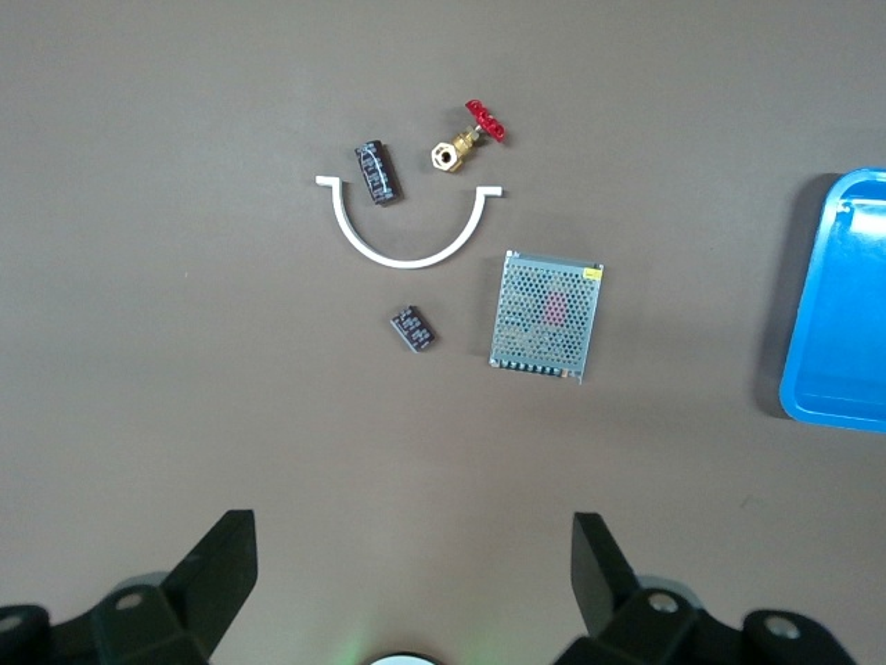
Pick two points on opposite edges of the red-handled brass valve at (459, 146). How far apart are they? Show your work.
Physical size ≈ 7.5 cm
Edge pixels: (437, 169), (491, 115)
Size in the image = √((491 − 437)² + (169 − 115)²) = 76 px
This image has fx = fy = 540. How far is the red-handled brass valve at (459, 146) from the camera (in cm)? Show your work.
Distance = focal length × physical size / size in the image = 540 × 7.5 / 76 = 53.3 cm
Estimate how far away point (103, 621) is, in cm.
9.9
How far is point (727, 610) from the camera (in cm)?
64.9
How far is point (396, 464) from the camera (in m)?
0.647
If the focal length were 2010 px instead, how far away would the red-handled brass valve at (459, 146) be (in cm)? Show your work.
Distance = focal length × physical size / size in the image = 2010 × 7.5 / 76 = 198.4 cm
